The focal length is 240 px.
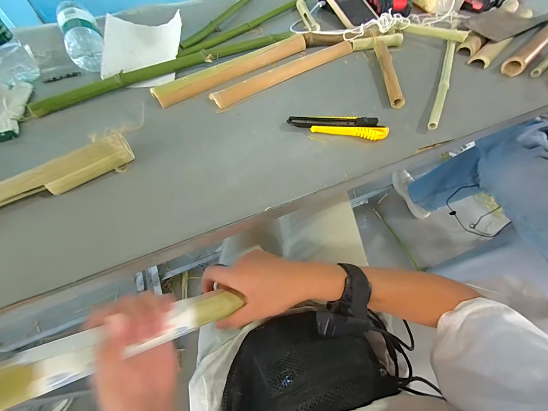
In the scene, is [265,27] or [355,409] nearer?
[355,409]

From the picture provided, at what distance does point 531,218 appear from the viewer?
534 mm

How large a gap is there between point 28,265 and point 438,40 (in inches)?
33.05

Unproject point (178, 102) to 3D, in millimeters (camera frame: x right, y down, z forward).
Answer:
(-164, -176, 408)

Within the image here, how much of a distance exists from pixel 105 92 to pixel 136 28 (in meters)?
0.147

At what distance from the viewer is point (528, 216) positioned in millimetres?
537

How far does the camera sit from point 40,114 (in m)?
0.379

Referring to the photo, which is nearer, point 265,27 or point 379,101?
point 379,101

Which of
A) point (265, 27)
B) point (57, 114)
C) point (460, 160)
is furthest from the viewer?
point (460, 160)

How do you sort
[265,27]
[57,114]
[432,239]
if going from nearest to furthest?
1. [57,114]
2. [265,27]
3. [432,239]

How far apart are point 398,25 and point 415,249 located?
101.1 centimetres

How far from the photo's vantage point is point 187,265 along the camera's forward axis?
107.6 cm

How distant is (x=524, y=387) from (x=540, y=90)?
505mm

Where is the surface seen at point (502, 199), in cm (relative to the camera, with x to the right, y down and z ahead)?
(55.4, -1.5, 56.8)

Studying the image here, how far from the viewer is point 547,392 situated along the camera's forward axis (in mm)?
194

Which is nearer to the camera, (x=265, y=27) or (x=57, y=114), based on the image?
(x=57, y=114)

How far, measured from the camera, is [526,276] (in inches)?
28.76

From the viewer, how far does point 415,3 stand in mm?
622

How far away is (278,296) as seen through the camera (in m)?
0.299

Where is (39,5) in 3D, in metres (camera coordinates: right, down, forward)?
(-0.855, -0.731, 0.874)

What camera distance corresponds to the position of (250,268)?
301 mm

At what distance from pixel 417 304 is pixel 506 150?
50.2 cm

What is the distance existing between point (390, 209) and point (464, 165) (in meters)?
0.420
